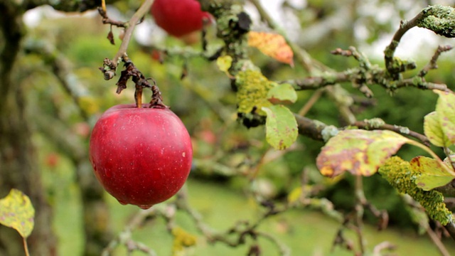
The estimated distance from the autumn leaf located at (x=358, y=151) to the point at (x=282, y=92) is thirteen centimetres.
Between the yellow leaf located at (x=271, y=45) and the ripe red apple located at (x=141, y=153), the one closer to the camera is the ripe red apple.
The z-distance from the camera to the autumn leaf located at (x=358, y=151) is thirty-eight centimetres.
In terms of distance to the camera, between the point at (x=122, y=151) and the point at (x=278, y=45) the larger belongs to the point at (x=278, y=45).
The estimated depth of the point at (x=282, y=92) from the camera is fifty centimetres.
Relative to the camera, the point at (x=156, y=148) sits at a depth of forty-six centimetres.
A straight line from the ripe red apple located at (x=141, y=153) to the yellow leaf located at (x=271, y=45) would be seventeen centimetres long.
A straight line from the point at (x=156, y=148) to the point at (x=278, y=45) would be seventeen centimetres long.
